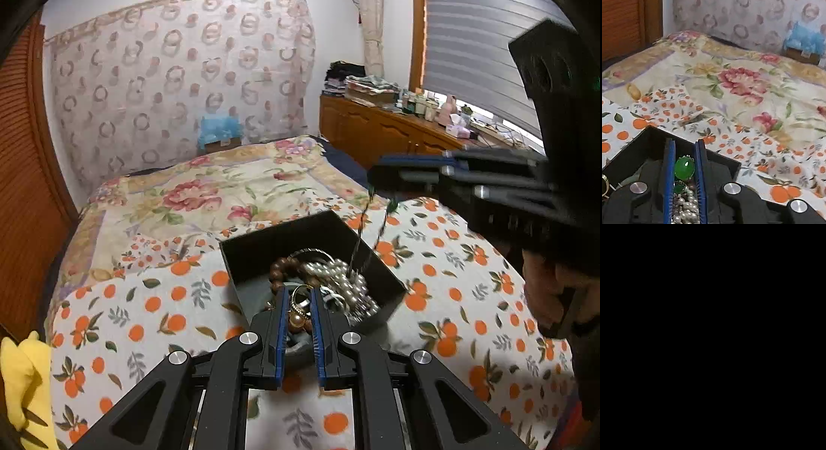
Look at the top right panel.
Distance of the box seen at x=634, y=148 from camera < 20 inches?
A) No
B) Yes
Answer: B) Yes
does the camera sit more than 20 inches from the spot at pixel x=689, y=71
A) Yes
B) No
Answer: A) Yes
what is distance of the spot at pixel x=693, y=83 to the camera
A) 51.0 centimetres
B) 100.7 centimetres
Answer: B) 100.7 centimetres
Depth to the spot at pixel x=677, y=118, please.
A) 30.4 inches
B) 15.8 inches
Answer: A) 30.4 inches
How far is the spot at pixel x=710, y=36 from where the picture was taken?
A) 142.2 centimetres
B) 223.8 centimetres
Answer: A) 142.2 centimetres
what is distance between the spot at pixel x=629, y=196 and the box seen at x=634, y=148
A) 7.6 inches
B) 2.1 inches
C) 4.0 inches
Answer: A) 7.6 inches
